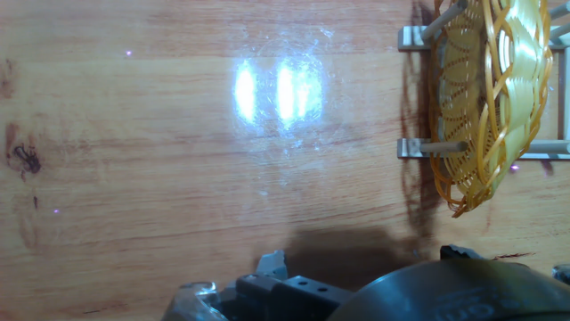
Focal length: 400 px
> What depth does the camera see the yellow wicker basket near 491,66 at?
8.4 inches
